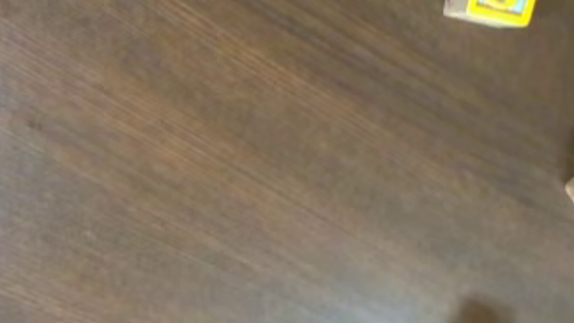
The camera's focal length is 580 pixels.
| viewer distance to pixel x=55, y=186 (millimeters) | 281 |
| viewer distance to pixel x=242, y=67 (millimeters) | 275 |
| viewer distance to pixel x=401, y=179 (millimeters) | 293 |
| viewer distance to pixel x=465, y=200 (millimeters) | 298 |
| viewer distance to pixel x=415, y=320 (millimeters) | 313 |
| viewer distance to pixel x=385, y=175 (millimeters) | 292 |
